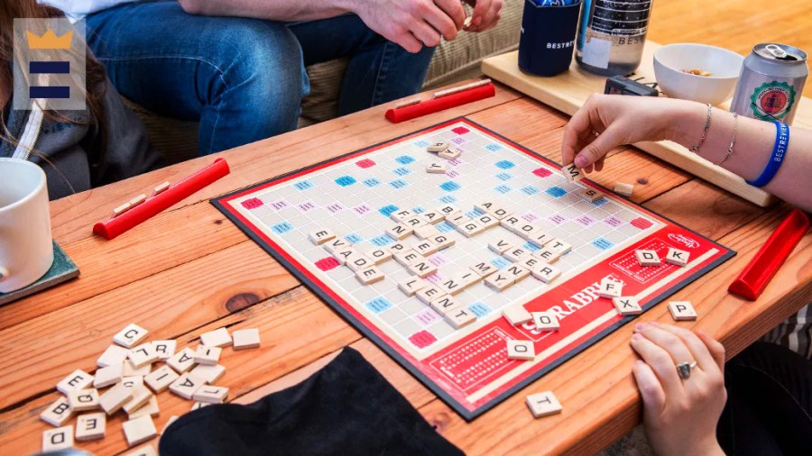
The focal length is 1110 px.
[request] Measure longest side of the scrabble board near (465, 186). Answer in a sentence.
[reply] That's around 46.1 cm.
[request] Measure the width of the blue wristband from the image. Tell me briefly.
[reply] 1.1 cm, roughly.
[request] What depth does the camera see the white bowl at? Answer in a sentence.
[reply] The depth is 116.0 cm.
